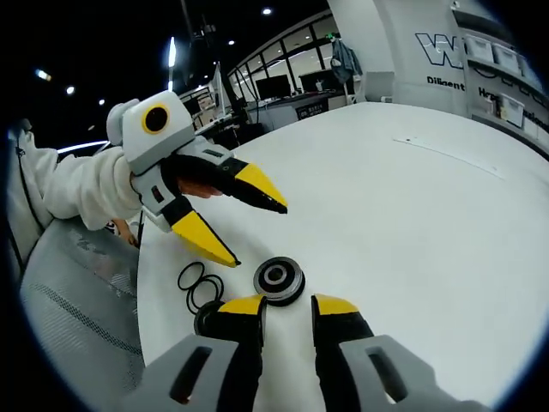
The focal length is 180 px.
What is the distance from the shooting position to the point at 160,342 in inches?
4.62

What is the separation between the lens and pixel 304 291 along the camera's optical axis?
0.464 feet

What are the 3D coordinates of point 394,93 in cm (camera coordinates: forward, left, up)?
(87.0, -74.8, 79.5)

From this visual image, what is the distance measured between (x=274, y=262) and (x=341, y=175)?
181 millimetres

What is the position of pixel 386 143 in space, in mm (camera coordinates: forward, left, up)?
(326, -220, 144)

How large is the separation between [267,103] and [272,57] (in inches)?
102.09

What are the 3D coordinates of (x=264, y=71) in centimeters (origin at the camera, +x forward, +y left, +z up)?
(392.5, 53.1, 386.0)

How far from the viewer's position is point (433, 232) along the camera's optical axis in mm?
139

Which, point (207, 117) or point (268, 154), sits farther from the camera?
point (207, 117)

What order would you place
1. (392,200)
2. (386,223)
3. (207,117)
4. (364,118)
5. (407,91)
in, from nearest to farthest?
(386,223), (392,200), (364,118), (407,91), (207,117)

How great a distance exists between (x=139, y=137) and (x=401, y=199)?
0.933 ft

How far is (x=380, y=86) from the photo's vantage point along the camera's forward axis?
157.3 cm

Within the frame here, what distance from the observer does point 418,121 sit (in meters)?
0.42

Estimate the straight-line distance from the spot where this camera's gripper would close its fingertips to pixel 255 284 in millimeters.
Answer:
31

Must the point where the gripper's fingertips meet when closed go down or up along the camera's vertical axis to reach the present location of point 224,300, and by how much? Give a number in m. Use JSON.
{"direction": "down", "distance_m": 0.024}

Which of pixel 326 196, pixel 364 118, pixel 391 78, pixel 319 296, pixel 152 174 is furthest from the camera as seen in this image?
pixel 391 78

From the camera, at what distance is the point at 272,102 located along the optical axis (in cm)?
226.0

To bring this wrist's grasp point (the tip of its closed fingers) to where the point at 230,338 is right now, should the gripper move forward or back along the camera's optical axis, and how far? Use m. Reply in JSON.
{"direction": "back", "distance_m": 0.067}

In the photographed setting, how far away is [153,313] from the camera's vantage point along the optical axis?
14.9 centimetres

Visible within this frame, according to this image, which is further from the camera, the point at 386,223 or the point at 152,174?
the point at 386,223

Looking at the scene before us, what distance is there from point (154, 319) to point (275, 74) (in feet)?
16.88

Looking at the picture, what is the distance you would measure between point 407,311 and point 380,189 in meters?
0.16

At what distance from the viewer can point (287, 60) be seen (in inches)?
125.98

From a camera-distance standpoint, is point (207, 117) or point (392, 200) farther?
point (207, 117)

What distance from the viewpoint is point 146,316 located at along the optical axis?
14.6 cm

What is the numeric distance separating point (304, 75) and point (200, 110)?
2243mm

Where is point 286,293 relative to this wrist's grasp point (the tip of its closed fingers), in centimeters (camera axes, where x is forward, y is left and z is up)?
(0.2, 0.2, -0.1)
